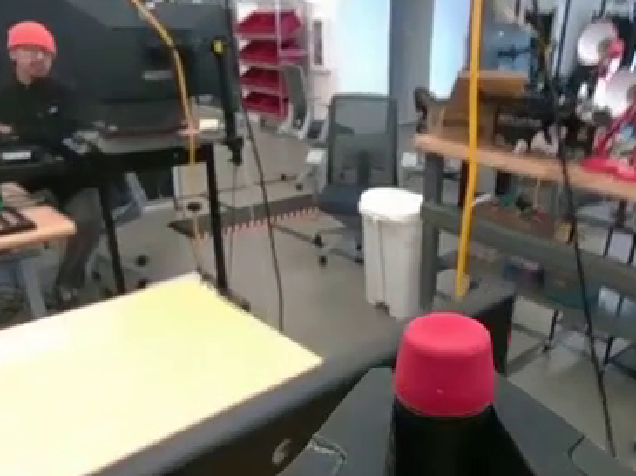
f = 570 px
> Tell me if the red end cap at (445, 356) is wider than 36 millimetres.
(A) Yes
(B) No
B
